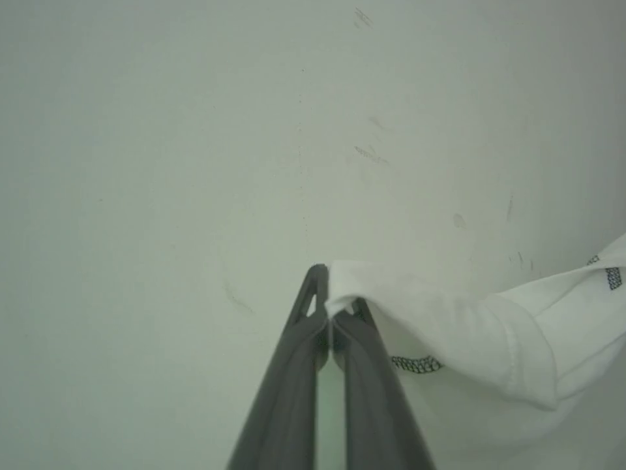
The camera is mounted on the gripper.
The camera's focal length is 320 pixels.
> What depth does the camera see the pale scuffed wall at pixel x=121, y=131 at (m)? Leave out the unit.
0.200
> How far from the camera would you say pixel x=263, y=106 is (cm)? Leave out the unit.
21.6
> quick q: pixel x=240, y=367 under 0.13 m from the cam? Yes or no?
no
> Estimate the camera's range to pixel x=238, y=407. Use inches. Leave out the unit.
10.0
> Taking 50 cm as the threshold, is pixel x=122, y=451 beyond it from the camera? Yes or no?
no
